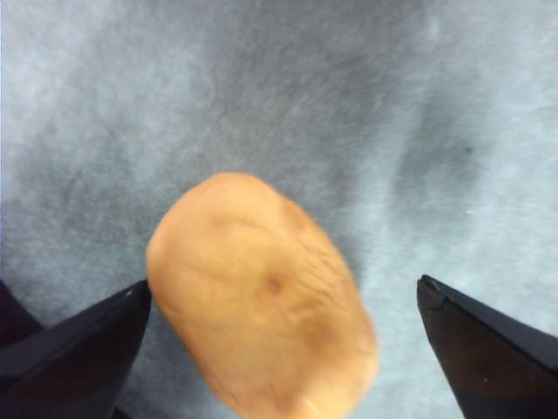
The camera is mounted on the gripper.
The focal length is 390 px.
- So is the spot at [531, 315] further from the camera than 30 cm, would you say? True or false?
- false
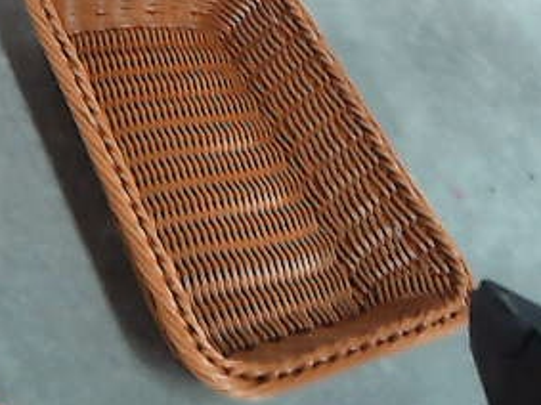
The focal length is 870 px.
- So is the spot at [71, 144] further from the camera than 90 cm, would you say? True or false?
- false
